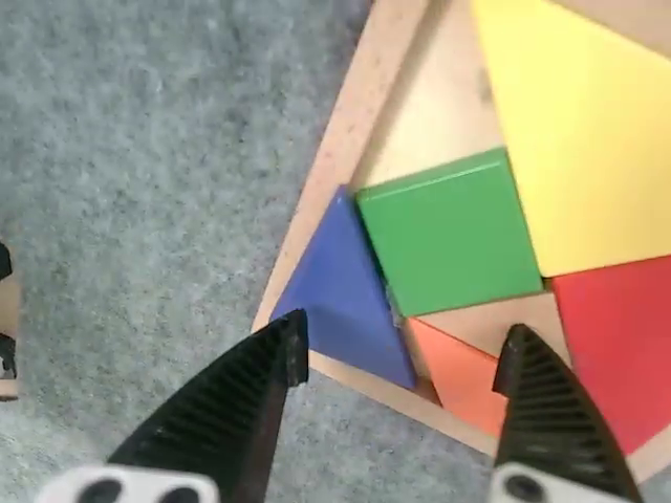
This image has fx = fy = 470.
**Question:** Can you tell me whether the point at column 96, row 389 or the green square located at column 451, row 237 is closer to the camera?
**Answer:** The green square located at column 451, row 237.

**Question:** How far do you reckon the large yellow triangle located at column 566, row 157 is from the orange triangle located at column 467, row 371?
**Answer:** 2.4 inches.

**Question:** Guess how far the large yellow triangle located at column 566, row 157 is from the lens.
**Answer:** 3.8 inches.

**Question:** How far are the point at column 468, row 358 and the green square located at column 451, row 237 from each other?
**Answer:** 1.4 inches.

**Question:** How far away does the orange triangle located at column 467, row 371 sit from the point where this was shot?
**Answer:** 5.0 inches.

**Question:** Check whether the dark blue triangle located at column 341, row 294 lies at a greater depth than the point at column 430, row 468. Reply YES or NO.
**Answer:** NO.

